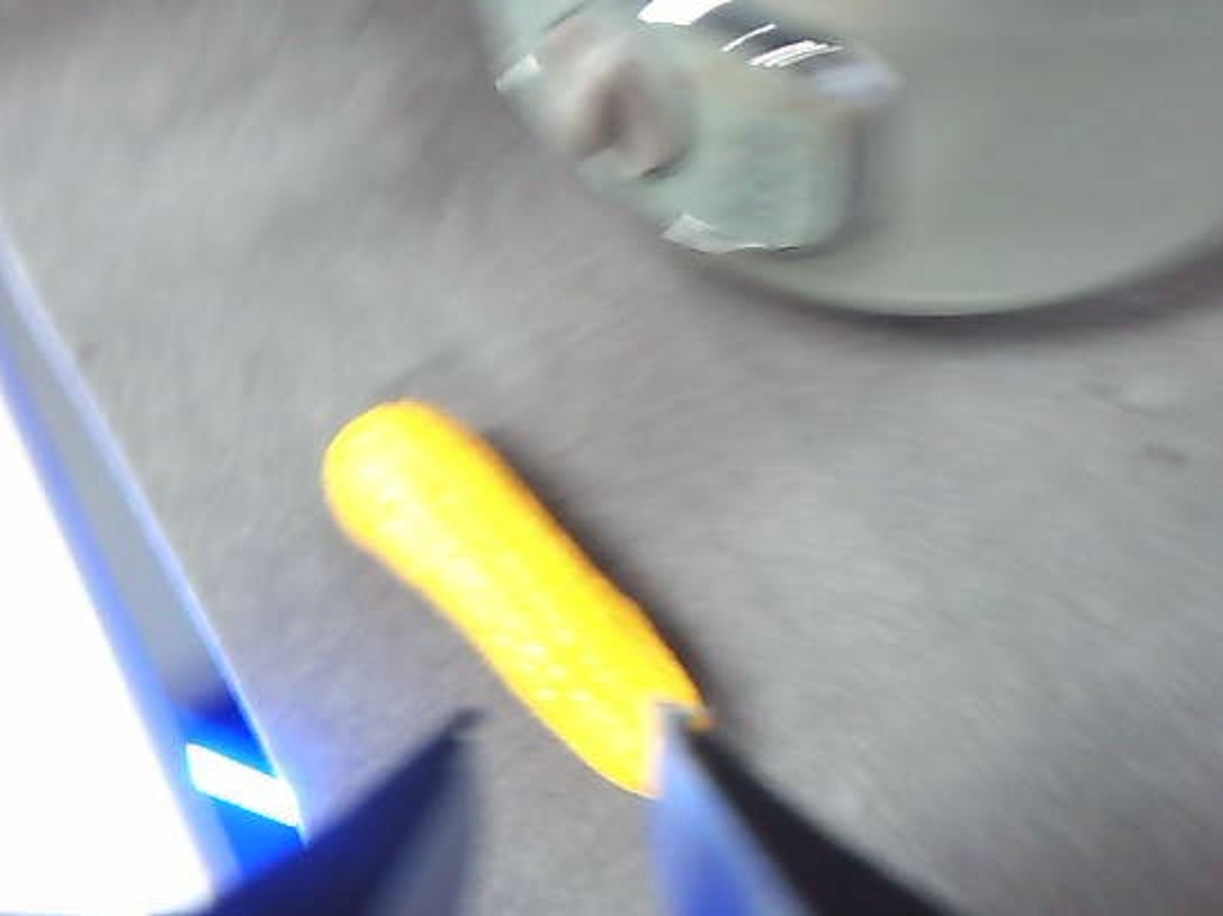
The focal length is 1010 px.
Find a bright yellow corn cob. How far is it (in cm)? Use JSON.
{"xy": [418, 488], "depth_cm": 27.3}
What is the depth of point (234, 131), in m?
0.362
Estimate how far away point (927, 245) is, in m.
0.247
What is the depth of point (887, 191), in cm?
23.1
